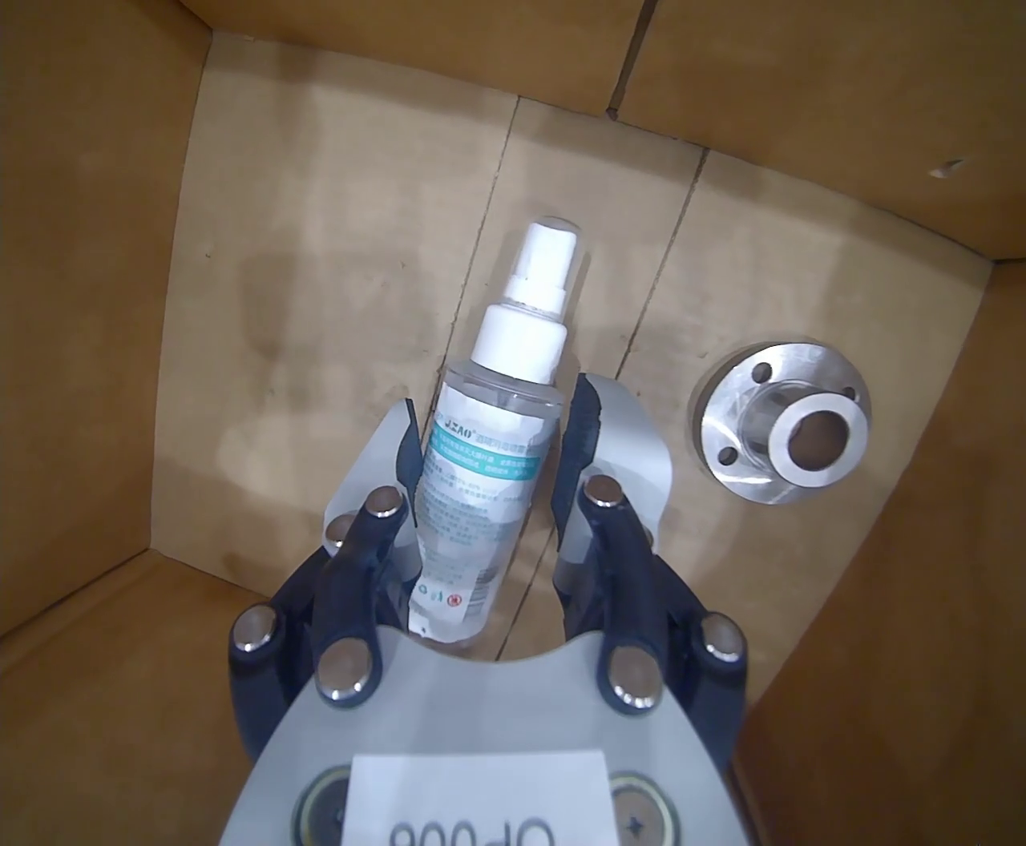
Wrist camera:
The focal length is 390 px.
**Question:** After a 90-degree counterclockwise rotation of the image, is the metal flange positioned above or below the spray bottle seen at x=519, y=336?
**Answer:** above

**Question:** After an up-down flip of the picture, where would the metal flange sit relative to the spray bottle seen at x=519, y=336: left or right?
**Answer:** right

